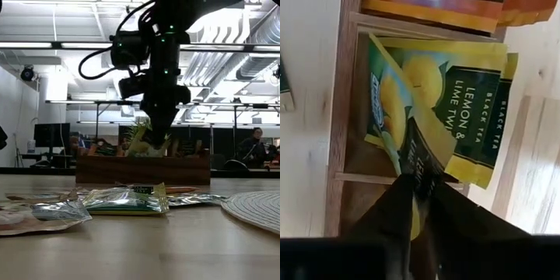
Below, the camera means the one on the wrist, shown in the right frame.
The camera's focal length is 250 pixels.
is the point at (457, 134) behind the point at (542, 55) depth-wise No
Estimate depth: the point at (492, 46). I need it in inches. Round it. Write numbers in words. Four inches
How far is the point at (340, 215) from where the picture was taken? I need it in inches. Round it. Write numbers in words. Seven inches
